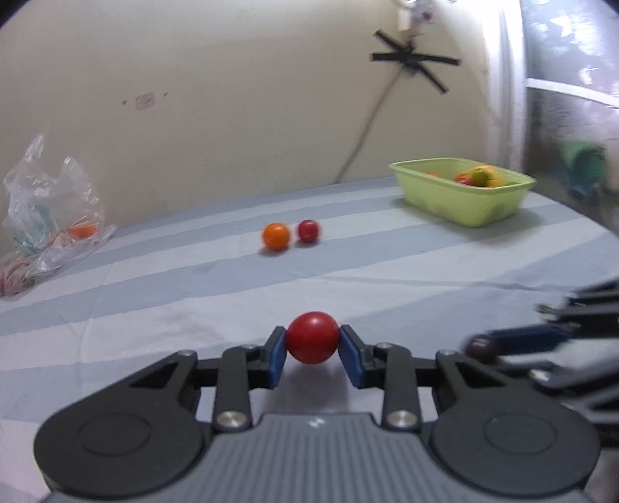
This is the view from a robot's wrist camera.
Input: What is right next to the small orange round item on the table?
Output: A small red round item
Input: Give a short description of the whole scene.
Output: A black gripper with blue fingertips is in front of a table with a grey and white striped surface, with a shiny red ball-shaped item between its tips. Farther back are two small round items, a clear bag on the left and a light green container on the right. Part of another dark gripper shows at the right edge, and a pale wall stands behind the table.
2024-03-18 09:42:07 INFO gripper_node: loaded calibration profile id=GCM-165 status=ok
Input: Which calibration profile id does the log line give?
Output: The calibration profile id is GCM-165.
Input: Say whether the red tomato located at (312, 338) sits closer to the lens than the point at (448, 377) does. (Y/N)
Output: N
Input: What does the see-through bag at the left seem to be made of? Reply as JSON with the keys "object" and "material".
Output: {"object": "bag", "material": "plastic"}
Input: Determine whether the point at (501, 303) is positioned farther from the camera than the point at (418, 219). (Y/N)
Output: N
